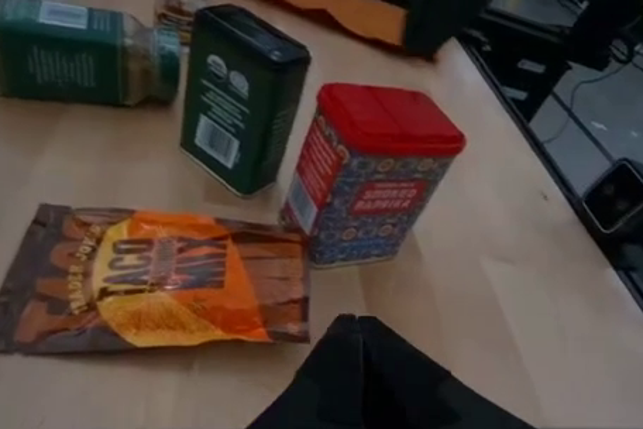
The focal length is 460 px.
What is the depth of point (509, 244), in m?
0.309
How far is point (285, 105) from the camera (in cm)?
23.0
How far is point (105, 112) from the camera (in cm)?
27.6
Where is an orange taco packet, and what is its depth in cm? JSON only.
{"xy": [129, 280], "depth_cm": 19.2}
